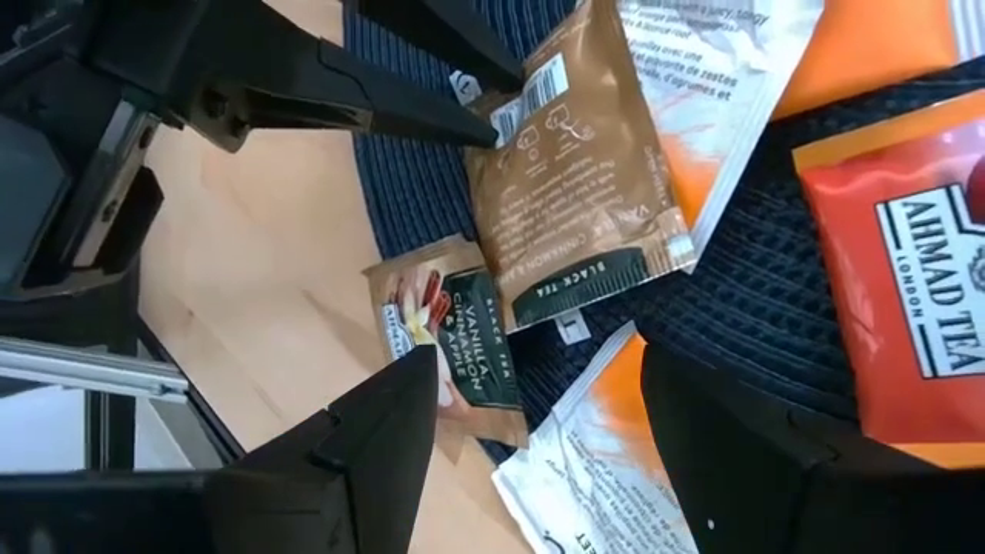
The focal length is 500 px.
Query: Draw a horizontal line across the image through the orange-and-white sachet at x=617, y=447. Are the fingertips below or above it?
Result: Above
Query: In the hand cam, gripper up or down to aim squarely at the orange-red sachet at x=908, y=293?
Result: Up
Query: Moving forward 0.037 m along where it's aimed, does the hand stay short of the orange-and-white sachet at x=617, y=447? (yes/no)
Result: No
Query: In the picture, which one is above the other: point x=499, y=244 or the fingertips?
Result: Point x=499, y=244
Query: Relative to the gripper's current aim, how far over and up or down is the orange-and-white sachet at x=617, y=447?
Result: Right 0.021 m and down 0.036 m
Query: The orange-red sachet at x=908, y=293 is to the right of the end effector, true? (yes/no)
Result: Yes
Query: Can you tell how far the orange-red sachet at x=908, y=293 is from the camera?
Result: 0.094 m
